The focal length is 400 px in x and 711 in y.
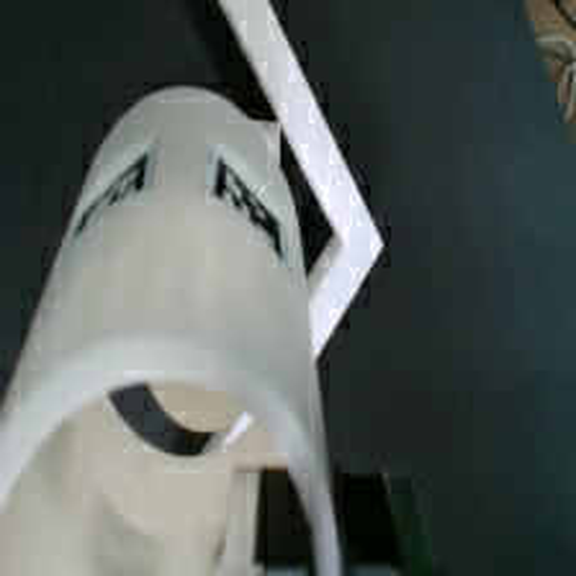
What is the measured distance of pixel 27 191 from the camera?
0.881ft

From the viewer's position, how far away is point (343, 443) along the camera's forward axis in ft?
1.059

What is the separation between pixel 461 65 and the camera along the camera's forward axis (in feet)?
0.990

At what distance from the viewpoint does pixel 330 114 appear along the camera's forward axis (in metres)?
0.292

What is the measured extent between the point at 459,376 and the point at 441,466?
1.78 inches

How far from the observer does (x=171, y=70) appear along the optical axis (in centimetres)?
27.3

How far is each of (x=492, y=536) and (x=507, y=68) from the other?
0.220 metres

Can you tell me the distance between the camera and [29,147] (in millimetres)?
266

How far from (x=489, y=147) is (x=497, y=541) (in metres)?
0.192

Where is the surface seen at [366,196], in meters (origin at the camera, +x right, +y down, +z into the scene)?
(0.055, -0.036, 0.303)

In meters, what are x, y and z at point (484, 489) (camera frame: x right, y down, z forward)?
(0.164, 0.099, 0.348)

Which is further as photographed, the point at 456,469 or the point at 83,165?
the point at 456,469

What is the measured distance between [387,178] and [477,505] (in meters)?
0.180

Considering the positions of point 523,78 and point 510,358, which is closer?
point 523,78

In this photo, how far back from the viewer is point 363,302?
0.311 metres

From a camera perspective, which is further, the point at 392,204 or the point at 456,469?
the point at 456,469

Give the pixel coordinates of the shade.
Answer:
(181,309)

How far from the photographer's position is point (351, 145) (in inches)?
11.67
